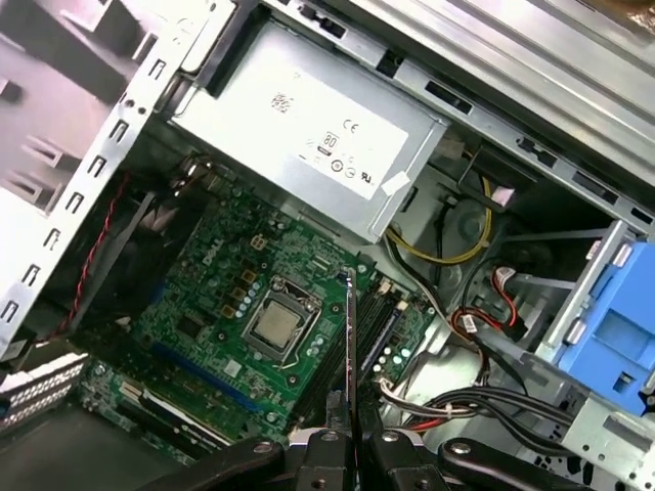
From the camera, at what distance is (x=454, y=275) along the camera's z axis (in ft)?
1.226

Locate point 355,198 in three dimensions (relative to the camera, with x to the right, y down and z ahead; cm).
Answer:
(1.6, -2.9, 22.3)

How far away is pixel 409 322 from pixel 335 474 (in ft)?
0.942

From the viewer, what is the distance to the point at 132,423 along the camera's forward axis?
14.29 inches

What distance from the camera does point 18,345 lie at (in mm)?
221

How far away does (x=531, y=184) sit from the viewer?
22.3 centimetres

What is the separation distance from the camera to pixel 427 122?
22.2 cm

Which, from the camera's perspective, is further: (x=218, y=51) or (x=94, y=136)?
(x=94, y=136)

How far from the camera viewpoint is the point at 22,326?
21.1 centimetres

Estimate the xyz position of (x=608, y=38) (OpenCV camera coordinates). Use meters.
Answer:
(0.141, -0.106, 0.200)

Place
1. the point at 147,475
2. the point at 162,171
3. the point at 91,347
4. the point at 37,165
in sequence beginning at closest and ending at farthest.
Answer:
the point at 162,171, the point at 91,347, the point at 147,475, the point at 37,165

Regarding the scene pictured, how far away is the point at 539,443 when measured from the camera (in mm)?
263

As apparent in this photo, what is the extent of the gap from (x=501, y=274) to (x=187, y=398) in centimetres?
25.9

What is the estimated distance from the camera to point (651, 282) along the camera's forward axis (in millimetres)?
210

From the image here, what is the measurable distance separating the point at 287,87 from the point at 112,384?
0.308 m

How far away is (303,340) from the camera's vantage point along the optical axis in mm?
360

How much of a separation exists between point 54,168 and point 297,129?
0.258 m

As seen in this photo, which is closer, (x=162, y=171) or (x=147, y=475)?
(x=162, y=171)

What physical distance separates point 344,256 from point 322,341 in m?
0.078

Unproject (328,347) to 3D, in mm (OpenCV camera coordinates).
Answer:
(2, 86, 364)

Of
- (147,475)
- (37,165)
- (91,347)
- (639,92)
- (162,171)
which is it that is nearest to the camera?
(639,92)

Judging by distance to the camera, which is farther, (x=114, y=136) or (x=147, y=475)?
(x=147, y=475)

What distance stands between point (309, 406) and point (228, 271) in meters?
0.140
